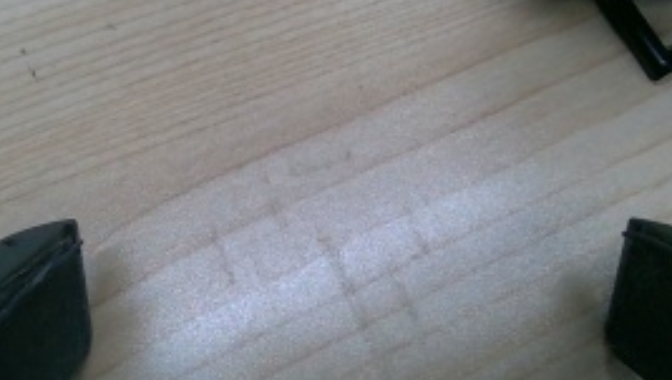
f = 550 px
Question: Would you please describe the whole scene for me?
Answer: The view looks onto a pale surface with slanting grain lines, a few faint dark marks and a bright patch of reflected light. Two dark gripper fingers enter from the lower left and lower right, with nothing held between them. Part of a glossy black object shows at the top right corner.

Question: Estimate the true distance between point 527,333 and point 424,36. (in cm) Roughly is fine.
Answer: 6 centimetres

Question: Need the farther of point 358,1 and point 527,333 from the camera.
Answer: Point 358,1 is more distant.

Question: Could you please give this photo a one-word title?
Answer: Woodgrain

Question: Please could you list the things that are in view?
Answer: There is a light wooden surface, two dark gripper fingertips and part of a shiny black object in the top right corner.

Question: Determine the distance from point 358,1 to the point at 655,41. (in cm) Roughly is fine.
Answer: Just about 6 centimetres.

